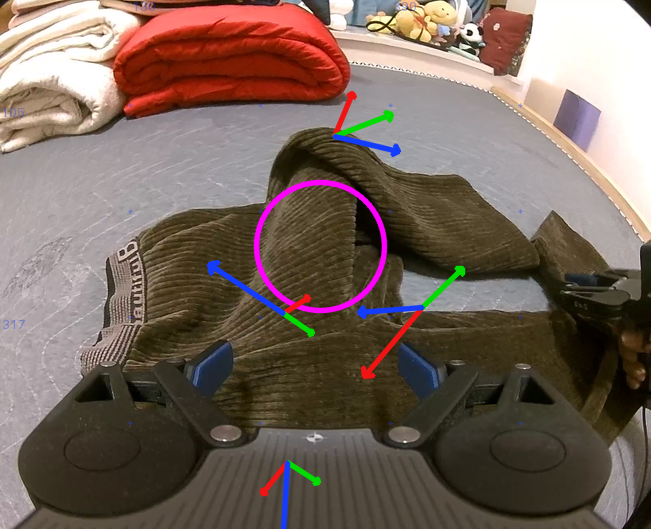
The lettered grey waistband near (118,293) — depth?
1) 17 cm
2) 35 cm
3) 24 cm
3) 24 cm
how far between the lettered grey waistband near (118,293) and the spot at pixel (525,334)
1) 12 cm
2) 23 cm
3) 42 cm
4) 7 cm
3) 42 cm
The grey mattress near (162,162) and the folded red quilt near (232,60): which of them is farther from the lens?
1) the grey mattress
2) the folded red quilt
2) the folded red quilt
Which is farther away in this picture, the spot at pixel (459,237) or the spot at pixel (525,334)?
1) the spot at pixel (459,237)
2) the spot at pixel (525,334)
1) the spot at pixel (459,237)
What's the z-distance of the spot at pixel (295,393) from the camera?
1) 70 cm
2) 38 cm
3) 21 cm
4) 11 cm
3) 21 cm
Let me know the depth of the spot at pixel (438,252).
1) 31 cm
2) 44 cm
1) 31 cm
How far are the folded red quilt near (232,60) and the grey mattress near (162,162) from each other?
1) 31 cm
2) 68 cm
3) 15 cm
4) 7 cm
1) 31 cm
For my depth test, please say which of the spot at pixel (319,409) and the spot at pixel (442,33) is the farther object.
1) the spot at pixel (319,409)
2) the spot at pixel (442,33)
2) the spot at pixel (442,33)
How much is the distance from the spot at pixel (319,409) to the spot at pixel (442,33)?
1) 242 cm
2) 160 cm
2) 160 cm
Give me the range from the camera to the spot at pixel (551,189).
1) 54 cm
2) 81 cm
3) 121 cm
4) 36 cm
1) 54 cm
